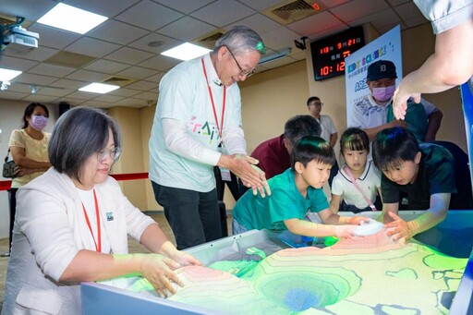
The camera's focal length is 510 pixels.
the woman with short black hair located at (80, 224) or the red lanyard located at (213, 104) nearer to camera The woman with short black hair is closer.
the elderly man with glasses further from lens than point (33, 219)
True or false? True.
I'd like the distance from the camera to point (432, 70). Somewhere near 5.0ft.
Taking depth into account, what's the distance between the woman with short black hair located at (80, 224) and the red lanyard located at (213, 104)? The distance is about 3.3ft.
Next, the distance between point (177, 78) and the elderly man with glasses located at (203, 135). Roughly 1.0ft.
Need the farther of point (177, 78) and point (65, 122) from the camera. Point (177, 78) is deeper.
